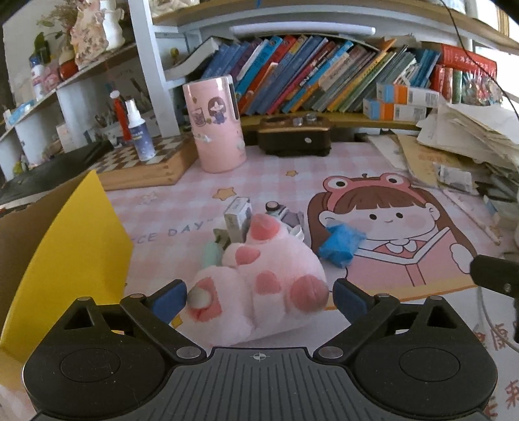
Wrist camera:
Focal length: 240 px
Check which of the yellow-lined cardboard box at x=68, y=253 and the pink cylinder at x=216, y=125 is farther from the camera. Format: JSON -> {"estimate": "pink cylinder"}
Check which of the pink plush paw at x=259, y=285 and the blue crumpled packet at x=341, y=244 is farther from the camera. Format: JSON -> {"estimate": "blue crumpled packet"}
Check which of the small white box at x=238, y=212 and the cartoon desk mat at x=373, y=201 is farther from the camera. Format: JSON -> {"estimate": "cartoon desk mat"}
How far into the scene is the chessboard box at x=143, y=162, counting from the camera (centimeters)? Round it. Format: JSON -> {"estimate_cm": 40}
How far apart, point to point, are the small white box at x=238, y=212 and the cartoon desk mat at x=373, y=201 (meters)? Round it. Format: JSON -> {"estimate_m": 0.19}
